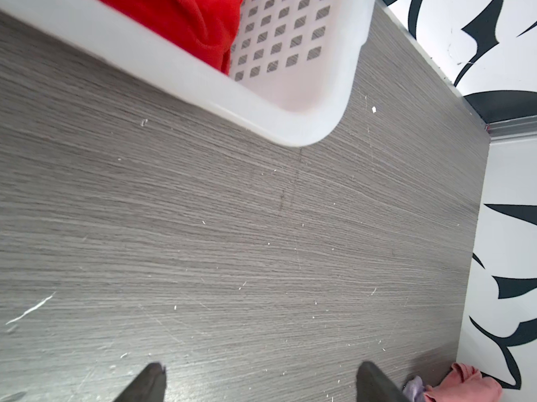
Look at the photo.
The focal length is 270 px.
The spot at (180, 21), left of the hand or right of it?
left
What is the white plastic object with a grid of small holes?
It is a plastic basket.
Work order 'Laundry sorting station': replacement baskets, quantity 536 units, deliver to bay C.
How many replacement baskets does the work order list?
536 units
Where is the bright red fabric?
The bright red fabric is in the white basket.
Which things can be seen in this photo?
A white basket, red fabric, pink fabric, a grey wood-grain surface, black-and-white patterned panels and dark gripper tips
